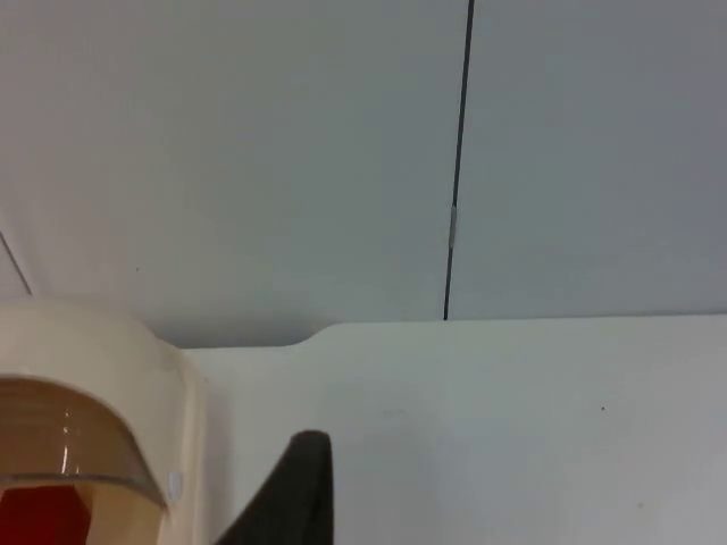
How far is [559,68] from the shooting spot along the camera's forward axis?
0.50 meters

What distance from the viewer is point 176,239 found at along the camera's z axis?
0.61 metres

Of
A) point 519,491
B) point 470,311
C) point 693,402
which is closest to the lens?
point 519,491

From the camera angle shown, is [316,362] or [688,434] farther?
[316,362]

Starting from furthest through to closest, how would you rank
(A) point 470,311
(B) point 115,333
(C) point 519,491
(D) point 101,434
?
(A) point 470,311
(C) point 519,491
(B) point 115,333
(D) point 101,434

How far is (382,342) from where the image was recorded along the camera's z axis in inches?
26.62

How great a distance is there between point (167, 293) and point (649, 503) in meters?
0.46

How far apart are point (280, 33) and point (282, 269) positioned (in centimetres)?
22.8

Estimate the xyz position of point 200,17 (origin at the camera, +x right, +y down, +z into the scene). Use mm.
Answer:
(-108, -185, 468)

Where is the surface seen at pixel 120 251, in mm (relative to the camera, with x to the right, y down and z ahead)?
(-216, -37, 624)

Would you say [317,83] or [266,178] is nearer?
[317,83]

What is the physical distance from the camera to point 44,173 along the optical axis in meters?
0.56

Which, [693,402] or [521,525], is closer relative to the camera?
[521,525]

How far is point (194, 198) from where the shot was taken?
580 mm

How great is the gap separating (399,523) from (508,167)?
0.29 metres

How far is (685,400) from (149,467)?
0.46 m

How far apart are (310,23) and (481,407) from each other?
0.35m

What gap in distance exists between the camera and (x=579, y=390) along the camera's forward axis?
2.051ft

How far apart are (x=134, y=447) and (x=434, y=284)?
355 millimetres

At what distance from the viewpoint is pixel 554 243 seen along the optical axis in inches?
24.40

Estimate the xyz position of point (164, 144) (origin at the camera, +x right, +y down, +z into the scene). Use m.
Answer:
(-0.154, -0.115, 0.542)

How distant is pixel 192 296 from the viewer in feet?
2.19

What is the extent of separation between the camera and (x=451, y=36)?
0.48 metres
